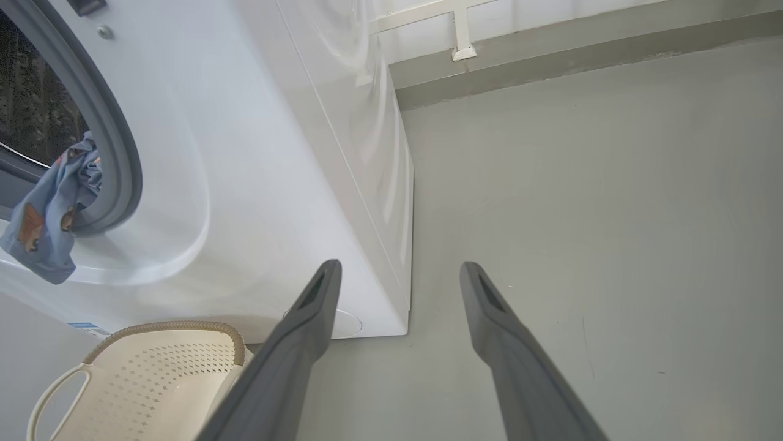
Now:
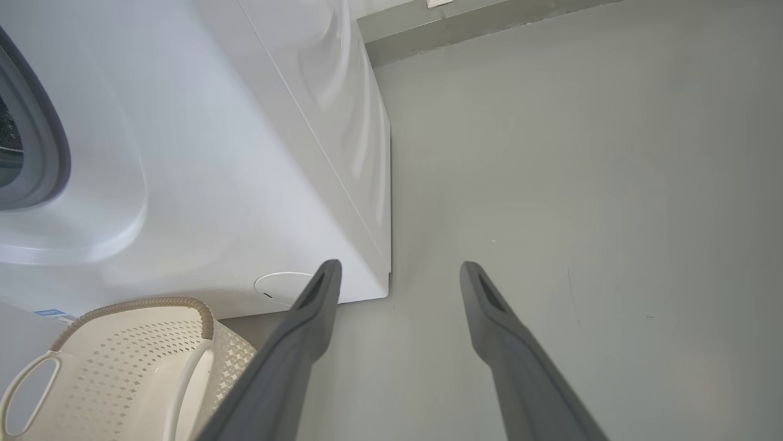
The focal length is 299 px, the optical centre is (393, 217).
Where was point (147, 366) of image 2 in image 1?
[167, 384]
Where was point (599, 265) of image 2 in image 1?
[614, 318]
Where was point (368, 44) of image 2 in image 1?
[398, 90]
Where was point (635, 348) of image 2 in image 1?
[650, 404]
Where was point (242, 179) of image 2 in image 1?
[294, 223]
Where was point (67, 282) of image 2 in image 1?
[109, 299]
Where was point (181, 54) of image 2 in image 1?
[266, 126]
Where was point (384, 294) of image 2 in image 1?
[403, 331]
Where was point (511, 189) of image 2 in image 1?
[529, 237]
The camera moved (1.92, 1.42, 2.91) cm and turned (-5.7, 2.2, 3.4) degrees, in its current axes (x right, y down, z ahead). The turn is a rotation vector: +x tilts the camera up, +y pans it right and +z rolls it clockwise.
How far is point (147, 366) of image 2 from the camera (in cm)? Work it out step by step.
Match in image 1: (167, 384)
Lens distortion: too large to triangulate
Depth ≈ 46.9 cm
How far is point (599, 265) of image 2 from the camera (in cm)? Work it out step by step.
Match in image 1: (614, 318)
Lens distortion: small
With the camera's turn undone = (614, 318) rotated by (5.7, -2.2, -3.4) degrees = (596, 272)
Disparity in y = 272 - 265 = 7 px, too small to triangulate
Depth ≈ 36.2 cm
